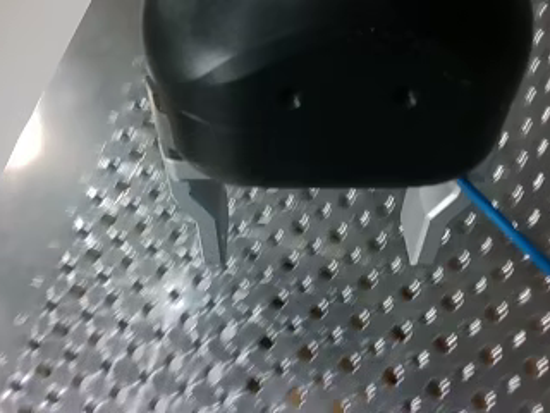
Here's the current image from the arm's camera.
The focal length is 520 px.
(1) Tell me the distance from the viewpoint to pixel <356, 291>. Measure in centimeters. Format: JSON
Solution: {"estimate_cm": 25.3}
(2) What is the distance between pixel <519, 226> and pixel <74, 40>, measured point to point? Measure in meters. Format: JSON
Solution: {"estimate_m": 0.279}
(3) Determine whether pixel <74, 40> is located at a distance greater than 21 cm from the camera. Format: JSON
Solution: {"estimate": true}
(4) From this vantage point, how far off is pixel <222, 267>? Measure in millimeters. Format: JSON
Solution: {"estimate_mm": 264}
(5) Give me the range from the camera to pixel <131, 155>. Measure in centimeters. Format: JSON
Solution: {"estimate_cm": 29.5}
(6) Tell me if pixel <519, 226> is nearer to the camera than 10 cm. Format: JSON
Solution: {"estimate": false}
